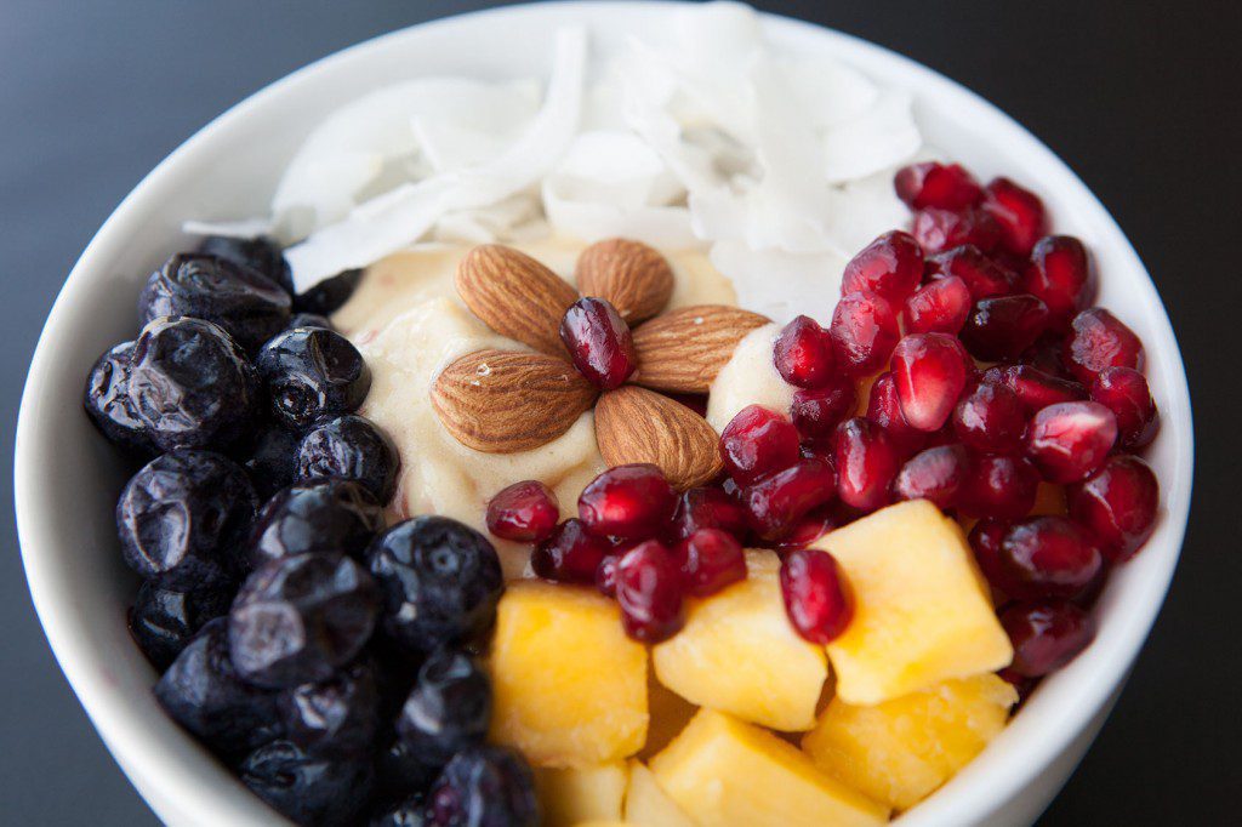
**Question:** So how far away from us is the almond at <510, 400> in this picture (centimeters)?
**Answer:** Roughly 20.9 cm

**Question:** Find the distance between the yellow mango cube at <910, 736> and the camera. I need it in centimeters.
**Answer:** Roughly 18.0 cm

**Question:** At what distance from the camera does the red pomegranate seed at <1117, 506> appear (centimeters)?
**Answer:** Roughly 18.5 cm

**Question:** What's the distance from my viewpoint to the mango chunk at <912, 605> (centimeters)?
**Answer:** Roughly 17.8 cm

**Question:** Depth reading at the blueberry at <216, 297> (centimeters)?
**Answer:** Roughly 21.3 cm

**Question:** If I'm looking through this camera, how far away is the point at <785, 524> (centimeters)?
**Answer:** Roughly 19.4 cm

**Question:** How much distance lies between the almond at <510, 400> and the point at <1213, 329>, point to point (centimeters)?
**Answer:** Roughly 12.2 cm

**Question:** Looking at this photo, what's the depth of the point at <1213, 329> (centimeters)?
**Answer:** Roughly 26.5 cm

